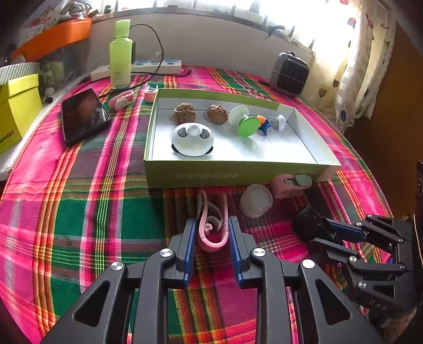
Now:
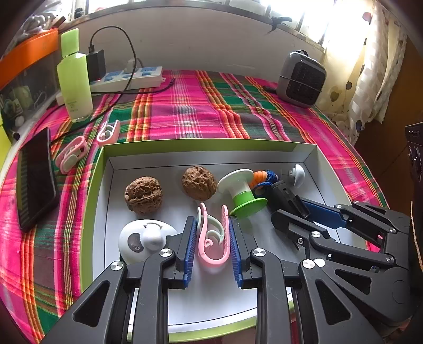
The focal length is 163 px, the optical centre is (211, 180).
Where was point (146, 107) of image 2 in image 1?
[174, 83]
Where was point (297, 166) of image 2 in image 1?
[280, 115]
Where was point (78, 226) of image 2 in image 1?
[130, 134]
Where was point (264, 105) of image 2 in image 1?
[258, 91]
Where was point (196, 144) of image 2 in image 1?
[214, 95]
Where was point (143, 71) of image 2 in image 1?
[168, 62]
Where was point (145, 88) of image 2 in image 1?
[169, 74]
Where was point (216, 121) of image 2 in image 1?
hidden
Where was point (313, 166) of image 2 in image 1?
[293, 122]
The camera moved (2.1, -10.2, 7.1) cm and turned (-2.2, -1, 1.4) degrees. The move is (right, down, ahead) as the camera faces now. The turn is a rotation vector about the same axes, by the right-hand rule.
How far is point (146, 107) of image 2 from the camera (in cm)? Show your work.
Match in image 1: (174, 83)
Lens distortion: too large to triangulate
Depth: about 21.2 cm
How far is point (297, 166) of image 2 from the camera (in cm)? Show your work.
Match in image 1: (280, 115)
Lens distortion: too large to triangulate
Depth: about 15.7 cm
